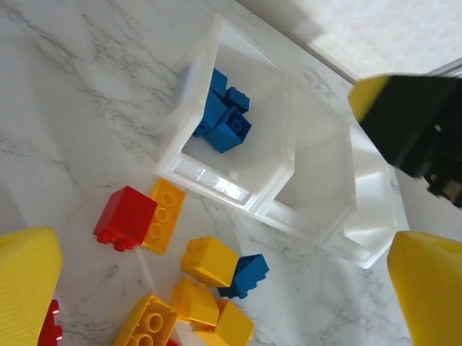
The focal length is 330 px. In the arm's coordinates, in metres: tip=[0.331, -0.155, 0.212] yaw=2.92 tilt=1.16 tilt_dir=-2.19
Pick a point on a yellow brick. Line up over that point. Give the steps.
Yellow brick: at (210, 262)
Going straight down, the gripper lands at: (37, 285)
Error right in the image: about 0.129 m
Error up in the image: about 0.027 m
Image right, in the arm's axes = (cos(yaw), sin(yaw)) = (cos(2.92), sin(2.92)) = (-0.976, 0.220)
Image up, in the arm's axes = (-sin(yaw), cos(yaw)) = (-0.220, -0.976)
Move = error right * image right + error up * image up = 0.129 * (-0.976, 0.220) + 0.027 * (-0.220, -0.976) = (-0.132, 0.002) m
Goal = tip + move = (0.331, -0.155) + (-0.132, 0.002) = (0.199, -0.153) m
Distance to move = sqrt((-0.132)^2 + 0.002^2) = 0.132 m
Lined up already (within 0.02 m)? 0.132 >= 0.02, so no
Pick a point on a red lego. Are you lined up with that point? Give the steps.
Red lego: at (123, 225)
Going straight down, the gripper lands at: (37, 285)
Error right in the image: about 0.042 m
Error up in the image: about 0.044 m
Image right, in the arm's axes = (cos(yaw), sin(yaw)) = (cos(2.92), sin(2.92)) = (-0.976, 0.220)
Image up, in the arm's axes = (-sin(yaw), cos(yaw)) = (-0.220, -0.976)
Move = error right * image right + error up * image up = 0.042 * (-0.976, 0.220) + 0.044 * (-0.220, -0.976) = (-0.051, -0.034) m
Goal = tip + move = (0.331, -0.155) + (-0.051, -0.034) = (0.280, -0.189) m
Distance to move = sqrt((-0.051)^2 + (-0.034)^2) = 0.061 m
Lined up (within 0.02 m)? 0.061 >= 0.02, so no
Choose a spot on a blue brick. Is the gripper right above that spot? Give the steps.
Blue brick: at (252, 268)
Going straight down, the gripper lands at: (37, 285)
Error right in the image: about 0.183 m
Error up in the image: about 0.026 m
Image right, in the arm's axes = (cos(yaw), sin(yaw)) = (cos(2.92), sin(2.92)) = (-0.976, 0.220)
Image up, in the arm's axes = (-sin(yaw), cos(yaw)) = (-0.220, -0.976)
Move = error right * image right + error up * image up = 0.183 * (-0.976, 0.220) + 0.026 * (-0.220, -0.976) = (-0.184, 0.015) m
Goal = tip + move = (0.331, -0.155) + (-0.184, 0.015) = (0.147, -0.140) m
Distance to move = sqrt((-0.184)^2 + 0.015^2) = 0.185 m
Lined up (within 0.02 m)? 0.185 >= 0.02, so no
